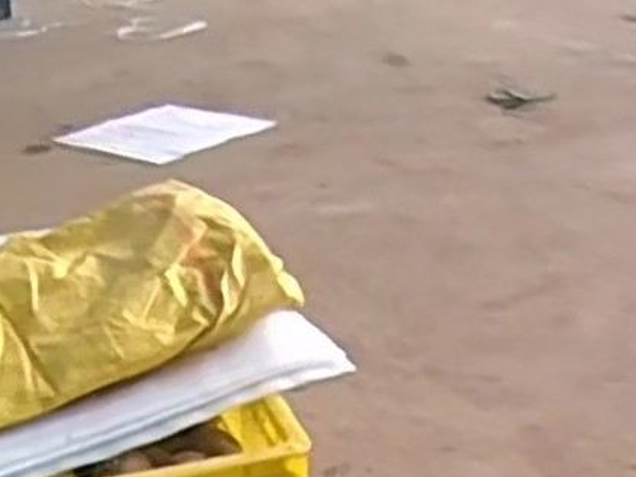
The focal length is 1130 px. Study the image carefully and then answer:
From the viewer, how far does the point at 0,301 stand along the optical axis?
40.66 inches

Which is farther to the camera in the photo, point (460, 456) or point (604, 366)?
point (604, 366)

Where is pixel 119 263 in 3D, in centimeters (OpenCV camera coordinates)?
(-18.6, 2.3, 105.2)

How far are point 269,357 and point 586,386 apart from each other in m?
0.668

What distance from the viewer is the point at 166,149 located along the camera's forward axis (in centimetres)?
264.5

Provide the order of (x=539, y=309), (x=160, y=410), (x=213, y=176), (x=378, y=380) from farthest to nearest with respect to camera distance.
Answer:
(x=213, y=176) → (x=539, y=309) → (x=378, y=380) → (x=160, y=410)

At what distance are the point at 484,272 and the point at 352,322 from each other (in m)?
0.231

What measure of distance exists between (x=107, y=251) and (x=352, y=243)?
2.841 feet

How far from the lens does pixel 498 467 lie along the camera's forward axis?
1.262 meters

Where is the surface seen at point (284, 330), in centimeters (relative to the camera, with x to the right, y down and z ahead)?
(-2.8, 7.8, 96.4)

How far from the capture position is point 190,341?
3.043 ft

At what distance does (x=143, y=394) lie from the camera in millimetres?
911

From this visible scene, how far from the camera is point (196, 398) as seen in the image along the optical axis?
0.891 metres

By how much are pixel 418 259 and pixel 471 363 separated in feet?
1.086

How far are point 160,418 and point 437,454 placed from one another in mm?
514

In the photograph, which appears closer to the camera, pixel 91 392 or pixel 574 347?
pixel 91 392

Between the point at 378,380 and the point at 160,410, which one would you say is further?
the point at 378,380

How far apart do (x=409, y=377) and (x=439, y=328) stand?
0.561 ft

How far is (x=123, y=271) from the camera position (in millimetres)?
1023

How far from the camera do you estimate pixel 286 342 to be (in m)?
0.951

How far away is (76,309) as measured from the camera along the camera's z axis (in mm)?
992

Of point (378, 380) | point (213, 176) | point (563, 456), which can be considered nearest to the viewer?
point (563, 456)

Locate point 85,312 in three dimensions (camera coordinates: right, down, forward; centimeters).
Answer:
(-20.3, 6.4, 97.8)
